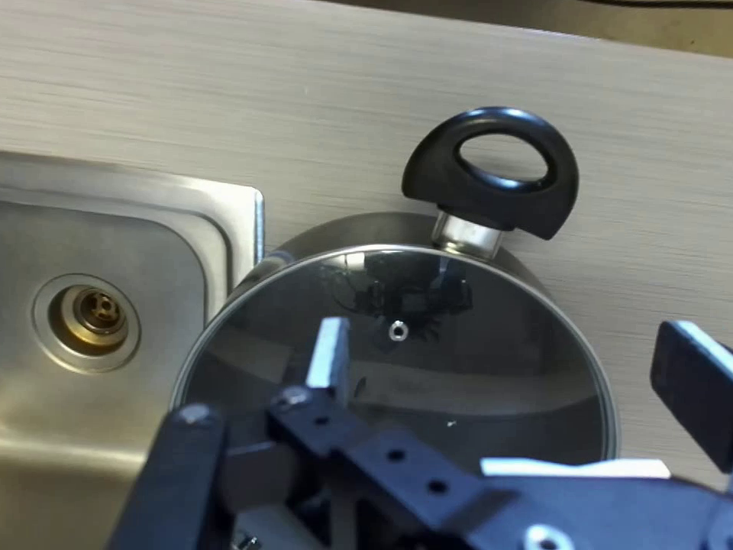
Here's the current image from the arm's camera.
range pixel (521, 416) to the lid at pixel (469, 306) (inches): 3.0
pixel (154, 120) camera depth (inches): 14.3
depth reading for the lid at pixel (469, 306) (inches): 11.7
